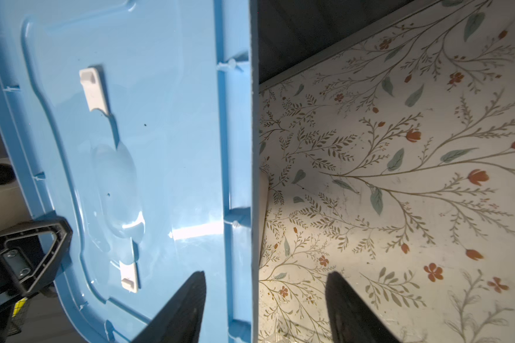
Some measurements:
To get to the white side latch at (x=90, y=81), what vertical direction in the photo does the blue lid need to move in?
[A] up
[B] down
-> [A]
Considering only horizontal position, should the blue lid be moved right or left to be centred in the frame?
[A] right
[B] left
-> [A]
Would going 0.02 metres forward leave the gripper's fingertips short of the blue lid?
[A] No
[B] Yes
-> [B]
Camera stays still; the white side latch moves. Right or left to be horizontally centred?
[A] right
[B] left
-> [A]
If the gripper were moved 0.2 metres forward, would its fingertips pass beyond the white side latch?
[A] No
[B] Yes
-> [B]
